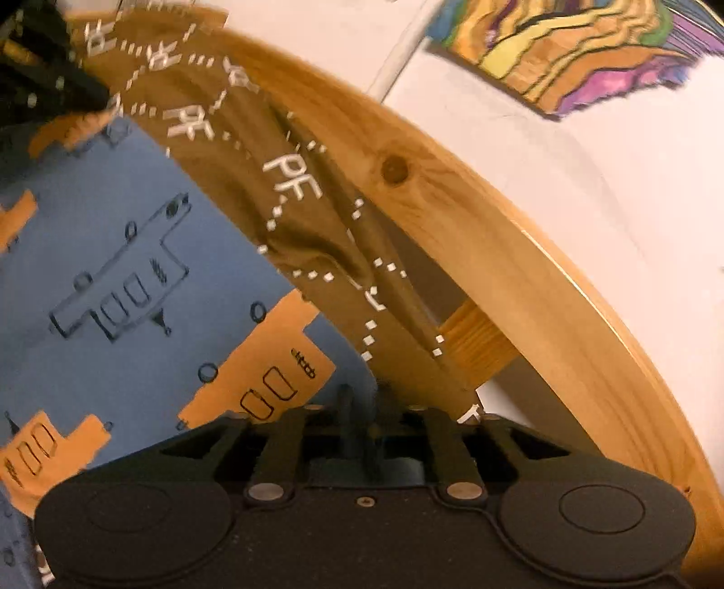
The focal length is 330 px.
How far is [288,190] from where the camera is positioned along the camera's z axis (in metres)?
0.19

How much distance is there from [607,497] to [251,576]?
62 millimetres

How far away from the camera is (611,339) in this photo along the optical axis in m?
0.15

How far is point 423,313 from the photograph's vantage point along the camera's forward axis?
0.20m

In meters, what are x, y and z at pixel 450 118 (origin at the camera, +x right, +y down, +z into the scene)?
(0.067, -0.155, 0.232)

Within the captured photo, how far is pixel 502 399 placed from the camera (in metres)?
0.20

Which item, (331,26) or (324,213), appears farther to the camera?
(331,26)

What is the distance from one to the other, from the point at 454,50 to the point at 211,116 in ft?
0.64

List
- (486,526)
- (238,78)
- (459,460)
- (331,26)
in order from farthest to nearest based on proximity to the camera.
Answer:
(331,26) → (238,78) → (459,460) → (486,526)

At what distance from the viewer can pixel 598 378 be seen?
6.31 inches

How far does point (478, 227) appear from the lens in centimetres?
18.4

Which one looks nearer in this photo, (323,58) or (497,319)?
(497,319)

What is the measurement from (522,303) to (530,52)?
19.0cm

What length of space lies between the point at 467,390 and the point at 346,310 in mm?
80

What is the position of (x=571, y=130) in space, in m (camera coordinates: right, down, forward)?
(0.145, -0.128, 0.180)

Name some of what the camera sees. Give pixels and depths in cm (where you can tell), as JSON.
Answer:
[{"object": "pants", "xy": [324, 234], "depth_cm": 19.3}, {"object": "bed", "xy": [113, 226]}]

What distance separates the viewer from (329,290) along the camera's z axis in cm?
18.4

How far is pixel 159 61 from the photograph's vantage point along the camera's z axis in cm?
17.0
